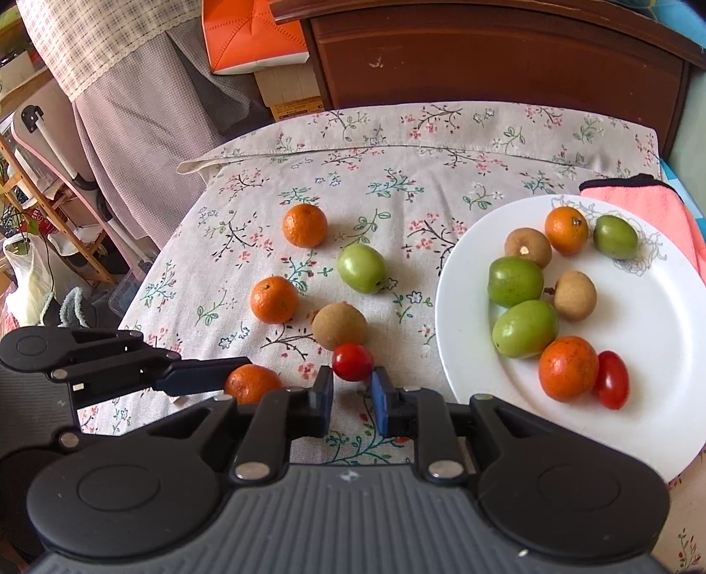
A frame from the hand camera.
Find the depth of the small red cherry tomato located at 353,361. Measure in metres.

0.140 m.

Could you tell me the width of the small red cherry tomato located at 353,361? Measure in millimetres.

18 mm.

